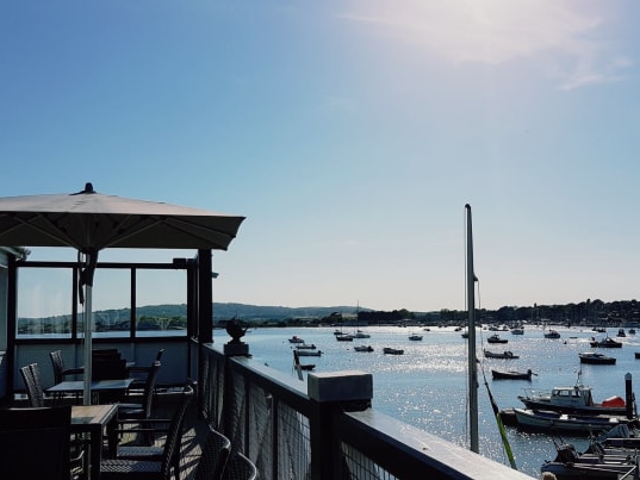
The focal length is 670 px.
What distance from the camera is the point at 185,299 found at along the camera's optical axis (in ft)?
36.9

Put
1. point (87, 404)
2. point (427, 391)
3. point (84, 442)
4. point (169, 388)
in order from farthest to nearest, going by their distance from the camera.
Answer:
point (427, 391) > point (169, 388) > point (87, 404) > point (84, 442)

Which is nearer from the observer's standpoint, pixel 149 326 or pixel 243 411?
pixel 243 411

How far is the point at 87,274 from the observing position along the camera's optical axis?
18.0 ft

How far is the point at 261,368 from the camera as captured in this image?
414 centimetres

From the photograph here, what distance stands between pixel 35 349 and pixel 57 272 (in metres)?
1.26

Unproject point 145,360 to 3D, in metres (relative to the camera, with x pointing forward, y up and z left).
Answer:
(10.83, -1.96, 2.82)

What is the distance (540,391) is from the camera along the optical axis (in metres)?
57.3

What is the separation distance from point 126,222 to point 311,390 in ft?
12.1

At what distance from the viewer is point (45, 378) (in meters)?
10.2

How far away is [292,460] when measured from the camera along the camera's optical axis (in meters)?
3.09

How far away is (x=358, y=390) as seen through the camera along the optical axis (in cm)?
225

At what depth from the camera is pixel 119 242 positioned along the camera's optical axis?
245 inches

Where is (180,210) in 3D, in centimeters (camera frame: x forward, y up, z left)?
(494, 22, 102)

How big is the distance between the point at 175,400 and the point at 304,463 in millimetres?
7552

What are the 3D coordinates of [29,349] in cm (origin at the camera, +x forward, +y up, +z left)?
(1039, -170, 449)

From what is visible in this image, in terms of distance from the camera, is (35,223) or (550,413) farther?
(550,413)

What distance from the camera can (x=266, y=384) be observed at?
3.61m

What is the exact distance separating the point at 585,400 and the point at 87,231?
40396 millimetres

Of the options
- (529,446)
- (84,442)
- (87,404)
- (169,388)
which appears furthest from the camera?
(529,446)

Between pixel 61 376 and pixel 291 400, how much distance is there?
5.66 m

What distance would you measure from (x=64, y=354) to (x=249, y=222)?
21.5 ft

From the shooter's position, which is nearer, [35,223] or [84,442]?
[84,442]
